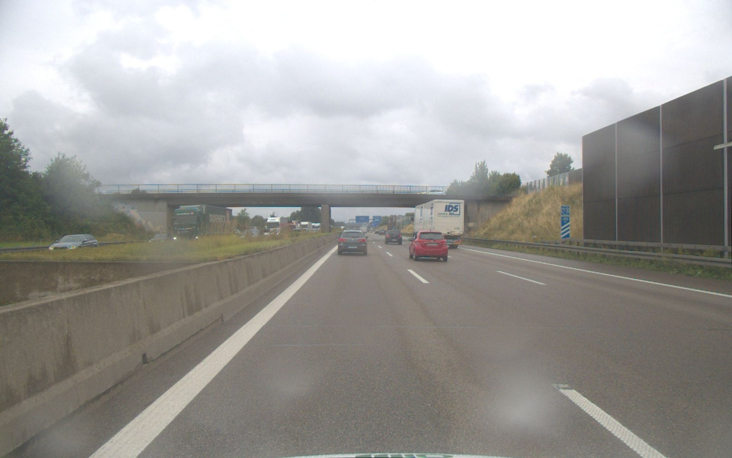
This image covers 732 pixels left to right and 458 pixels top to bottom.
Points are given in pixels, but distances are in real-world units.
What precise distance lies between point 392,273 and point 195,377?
16.2 meters

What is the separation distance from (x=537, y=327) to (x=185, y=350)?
5644 mm

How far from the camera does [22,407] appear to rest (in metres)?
4.13

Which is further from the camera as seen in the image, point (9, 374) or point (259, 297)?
point (259, 297)

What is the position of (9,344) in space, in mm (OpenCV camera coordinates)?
(-2372, 741, 4032)

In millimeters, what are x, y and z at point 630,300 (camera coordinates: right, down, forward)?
(6021, 1660, 14336)

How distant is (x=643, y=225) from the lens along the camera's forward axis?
30602mm

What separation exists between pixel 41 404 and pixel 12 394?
0.27m

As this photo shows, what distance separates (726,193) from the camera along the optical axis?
23851mm

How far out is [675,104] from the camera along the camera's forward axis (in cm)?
2740

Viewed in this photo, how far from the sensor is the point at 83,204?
77.1m

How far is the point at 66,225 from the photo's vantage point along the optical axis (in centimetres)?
7265

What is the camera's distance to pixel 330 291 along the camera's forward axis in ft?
51.3

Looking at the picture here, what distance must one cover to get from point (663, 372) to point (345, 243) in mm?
27460

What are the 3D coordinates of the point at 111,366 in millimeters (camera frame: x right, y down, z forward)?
(-2302, 1189, 5439)

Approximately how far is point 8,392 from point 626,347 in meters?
7.34

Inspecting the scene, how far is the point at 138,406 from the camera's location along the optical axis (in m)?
5.45

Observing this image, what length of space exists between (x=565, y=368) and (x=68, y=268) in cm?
801

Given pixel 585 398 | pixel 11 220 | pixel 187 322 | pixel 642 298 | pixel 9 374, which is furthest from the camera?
pixel 11 220

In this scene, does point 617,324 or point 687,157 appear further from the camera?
point 687,157

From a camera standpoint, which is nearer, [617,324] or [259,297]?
[617,324]

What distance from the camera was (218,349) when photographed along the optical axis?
804cm

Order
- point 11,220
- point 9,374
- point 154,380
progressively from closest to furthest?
point 9,374 → point 154,380 → point 11,220
